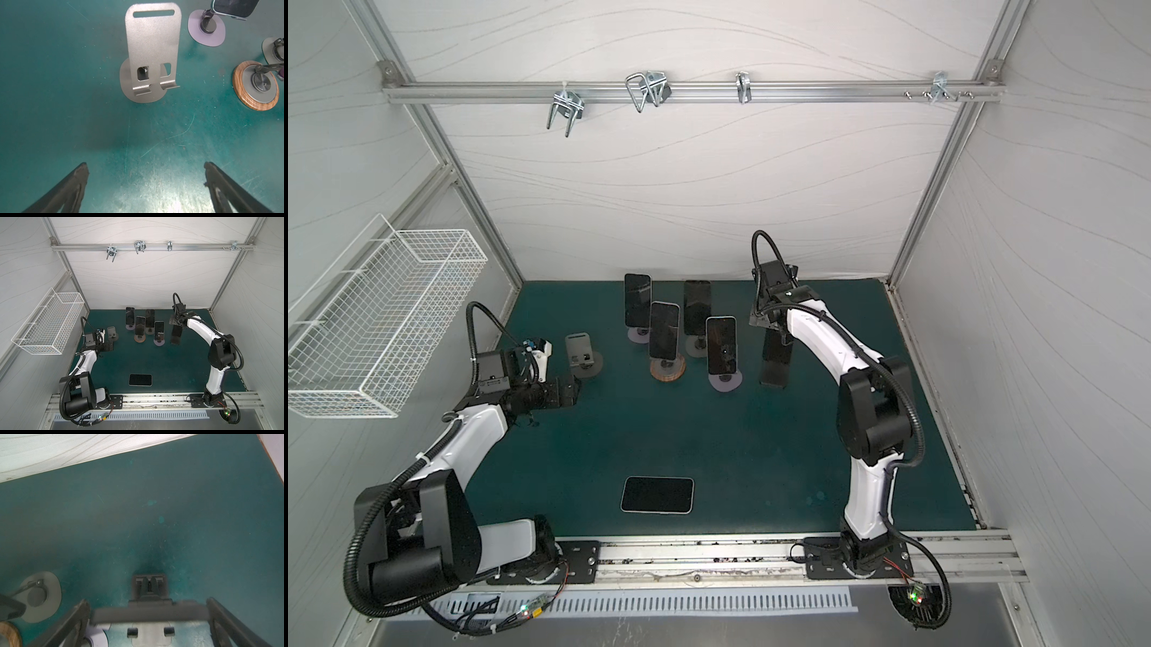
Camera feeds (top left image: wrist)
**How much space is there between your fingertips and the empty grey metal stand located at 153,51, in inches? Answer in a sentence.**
The Euclidean distance from the gripper fingertips to the empty grey metal stand located at 153,51 is 4.4 in.

